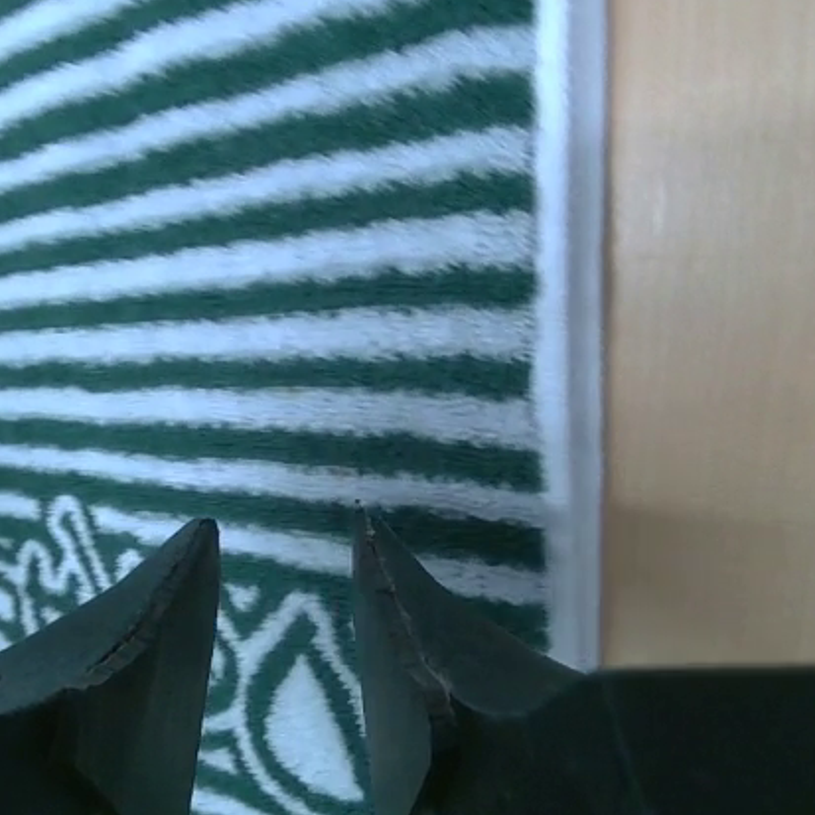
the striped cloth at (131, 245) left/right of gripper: left
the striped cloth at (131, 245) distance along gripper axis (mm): 83
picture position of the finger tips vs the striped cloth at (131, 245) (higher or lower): lower
